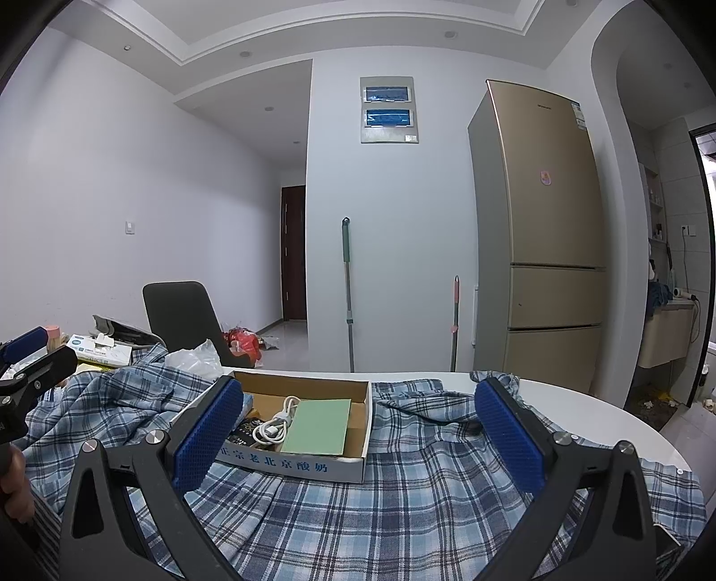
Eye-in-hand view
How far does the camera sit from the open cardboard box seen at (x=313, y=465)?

I'd estimate 0.24 m.

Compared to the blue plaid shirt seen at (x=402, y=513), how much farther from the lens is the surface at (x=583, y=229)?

Just about 0.63 m.

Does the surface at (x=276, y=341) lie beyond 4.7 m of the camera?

Nope.

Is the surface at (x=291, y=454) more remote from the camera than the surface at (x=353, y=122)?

Nope.

